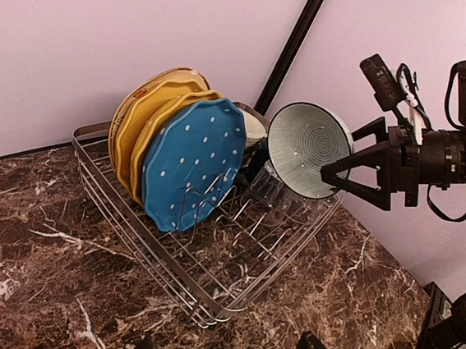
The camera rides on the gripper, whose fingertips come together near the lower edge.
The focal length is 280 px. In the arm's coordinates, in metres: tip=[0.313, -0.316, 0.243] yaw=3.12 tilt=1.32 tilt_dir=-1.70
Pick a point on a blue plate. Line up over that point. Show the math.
Blue plate: at (193, 159)
Where the gripper would land: below the picture
Offset right in the picture ≈ -0.003 m
Offset up in the picture ≈ 0.288 m
Picture right, in the arm's axes = (cos(yaw), sin(yaw)) = (cos(3.12), sin(3.12)) = (-1.000, 0.022)
Picture up, in the arm's axes = (-sin(yaw), cos(yaw)) = (-0.022, -1.000)
Move = offset right × picture right + offset up × picture up = -0.003 × (-1.000, 0.022) + 0.288 × (-0.022, -1.000) = (-0.003, -0.288) m
Goal = tip + move = (0.313, -0.316) + (-0.003, -0.288) = (0.310, -0.604) m
Length of the move = √((-0.003)² + (-0.288)²) = 0.288 m
Lined up to begin with (within 0.02 m)? 0.288 ≥ 0.02, so no
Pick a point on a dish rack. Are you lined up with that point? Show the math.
Dish rack: at (214, 267)
Where the gripper would land: below the picture
Offset right in the picture ≈ 0.069 m
Offset up in the picture ≈ 0.210 m
Picture right, in the arm's axes = (cos(yaw), sin(yaw)) = (cos(3.12), sin(3.12)) = (-1.000, 0.022)
Picture up, in the arm's axes = (-sin(yaw), cos(yaw)) = (-0.022, -1.000)
Move = offset right × picture right + offset up × picture up = 0.069 × (-1.000, 0.022) + 0.210 × (-0.022, -1.000) = (-0.074, -0.208) m
Goal = tip + move = (0.313, -0.316) + (-0.074, -0.208) = (0.239, -0.524) m
Length of the move = √((-0.074)² + (-0.208)²) = 0.221 m
Lined up (within 0.02 m)? 0.221 ≥ 0.02, so no
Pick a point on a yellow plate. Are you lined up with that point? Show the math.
Yellow plate: at (177, 104)
Where the gripper would land: below the picture
Offset right in the picture ≈ -0.046 m
Offset up in the picture ≈ 0.272 m
Picture right, in the arm's axes = (cos(yaw), sin(yaw)) = (cos(3.12), sin(3.12)) = (-1.000, 0.022)
Picture up, in the arm's axes = (-sin(yaw), cos(yaw)) = (-0.022, -1.000)
Move = offset right × picture right + offset up × picture up = -0.046 × (-1.000, 0.022) + 0.272 × (-0.022, -1.000) = (0.040, -0.273) m
Goal = tip + move = (0.313, -0.316) + (0.040, -0.273) = (0.353, -0.589) m
Length of the move = √(0.040² + (-0.273)²) = 0.276 m
Lined up (within 0.02 m)? 0.276 ≥ 0.02, so no
